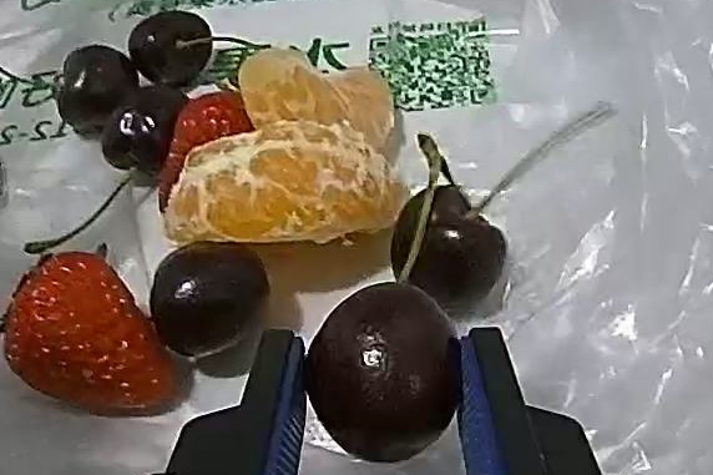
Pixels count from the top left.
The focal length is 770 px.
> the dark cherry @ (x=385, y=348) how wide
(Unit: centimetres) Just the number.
2.6
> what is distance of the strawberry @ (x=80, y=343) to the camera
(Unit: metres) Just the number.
0.151
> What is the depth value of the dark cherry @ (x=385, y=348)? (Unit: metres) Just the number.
0.113
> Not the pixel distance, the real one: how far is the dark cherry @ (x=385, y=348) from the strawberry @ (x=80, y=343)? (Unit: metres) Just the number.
0.076
